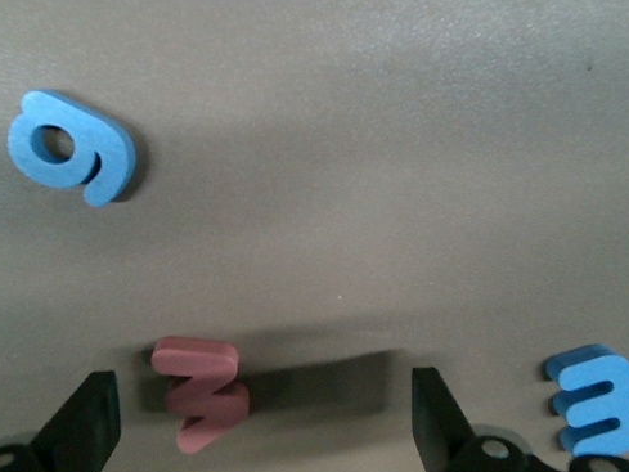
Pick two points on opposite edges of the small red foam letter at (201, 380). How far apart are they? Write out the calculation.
True size ≈ 3.2 cm
Edge pixels: (188, 338), (219, 436)
Size in pixels = sqrt((219 - 188)^2 + (436 - 338)^2) = 103 px
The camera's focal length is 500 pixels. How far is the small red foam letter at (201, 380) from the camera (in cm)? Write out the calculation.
Distance = focal length * true size / size in pixels = 500 * 3.2 / 103 = 15.5 cm
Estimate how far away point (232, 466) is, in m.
0.163
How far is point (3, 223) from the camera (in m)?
0.145
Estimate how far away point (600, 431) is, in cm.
16.0
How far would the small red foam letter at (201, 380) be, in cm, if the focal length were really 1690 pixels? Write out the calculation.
Distance = focal length * true size / size in pixels = 1690 * 3.2 / 103 = 52.5 cm
